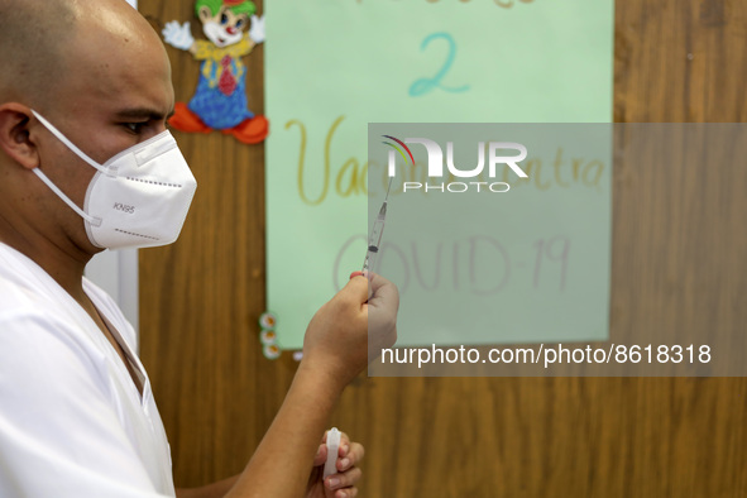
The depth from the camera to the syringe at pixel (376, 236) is 104.6 cm.
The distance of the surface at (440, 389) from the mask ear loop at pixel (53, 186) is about 46.1 cm.
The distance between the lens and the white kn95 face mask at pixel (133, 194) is 84.1 cm.
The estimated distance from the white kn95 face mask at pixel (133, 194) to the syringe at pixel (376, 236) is 28.3 cm.
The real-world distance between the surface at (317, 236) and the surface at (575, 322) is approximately 28.3 cm.
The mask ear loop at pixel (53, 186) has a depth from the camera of 81.1 cm.
